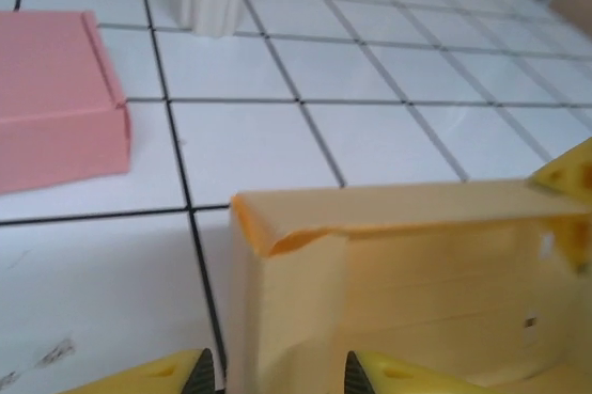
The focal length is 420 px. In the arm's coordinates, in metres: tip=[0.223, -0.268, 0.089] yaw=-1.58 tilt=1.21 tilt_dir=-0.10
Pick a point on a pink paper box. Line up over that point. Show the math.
Pink paper box: pixel (32, 114)
Going straight down, the gripper lands at: (275, 376)
Offset right in the image ≈ -0.105 m
Offset up in the image ≈ 0.127 m
Image right, in the arm's axes = (cos(yaw), sin(yaw)) = (cos(-1.58), sin(-1.58)) = (-0.009, -1.000)
Image up, in the arm's axes = (-sin(yaw), cos(yaw)) = (1.000, -0.009)
Move = offset right * image right + offset up * image up = -0.105 * (-0.009, -1.000) + 0.127 * (1.000, -0.009) = (0.128, 0.104) m
New position = tip + move = (0.223, -0.268) + (0.128, 0.104) = (0.351, -0.164) m
Distance to move = sqrt(0.128^2 + 0.104^2) = 0.165 m
Already lined up (within 0.02 m)? 0.165 >= 0.02, so no
